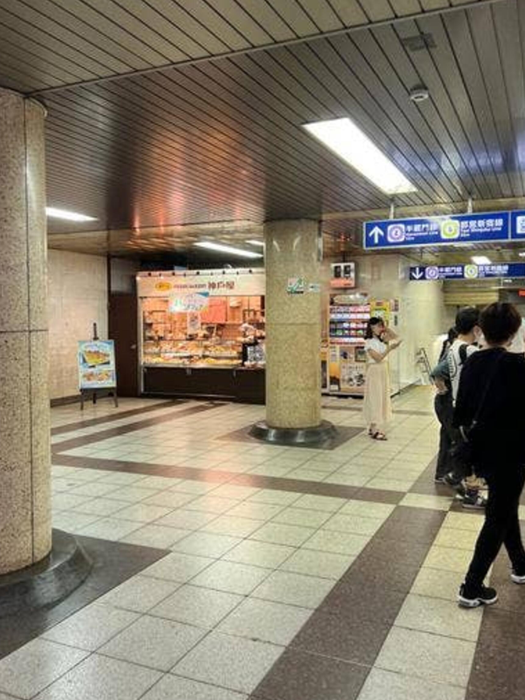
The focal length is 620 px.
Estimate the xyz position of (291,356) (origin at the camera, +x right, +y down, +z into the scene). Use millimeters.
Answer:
(389, 81, 8230)

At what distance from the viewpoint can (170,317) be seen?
42.0 feet

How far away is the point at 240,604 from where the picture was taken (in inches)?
135

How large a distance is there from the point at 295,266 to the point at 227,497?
3.71 meters

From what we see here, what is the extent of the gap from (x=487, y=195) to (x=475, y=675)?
5.70 meters

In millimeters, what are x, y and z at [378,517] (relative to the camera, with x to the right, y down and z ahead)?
(921, 1323, 4919)

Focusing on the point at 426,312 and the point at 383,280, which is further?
the point at 426,312

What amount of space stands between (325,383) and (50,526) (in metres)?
9.48

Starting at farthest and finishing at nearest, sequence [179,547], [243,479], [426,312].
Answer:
[426,312] → [243,479] → [179,547]

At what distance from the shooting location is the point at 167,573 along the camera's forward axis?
12.6 ft

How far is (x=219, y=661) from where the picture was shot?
2.86 meters

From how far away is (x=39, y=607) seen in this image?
3369mm

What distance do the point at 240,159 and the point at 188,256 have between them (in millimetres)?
9237

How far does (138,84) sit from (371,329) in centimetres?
508

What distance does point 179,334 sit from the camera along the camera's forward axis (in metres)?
12.8

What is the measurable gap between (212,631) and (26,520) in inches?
49.6

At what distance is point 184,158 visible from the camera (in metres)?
5.35

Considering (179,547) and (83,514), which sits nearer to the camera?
(179,547)

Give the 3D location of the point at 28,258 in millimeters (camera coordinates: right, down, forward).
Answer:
(-1375, -539, 3585)

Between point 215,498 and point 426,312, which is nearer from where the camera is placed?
point 215,498

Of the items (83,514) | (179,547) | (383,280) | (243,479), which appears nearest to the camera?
(179,547)

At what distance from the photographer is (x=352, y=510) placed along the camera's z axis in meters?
5.09

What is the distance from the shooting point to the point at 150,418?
10.0 meters
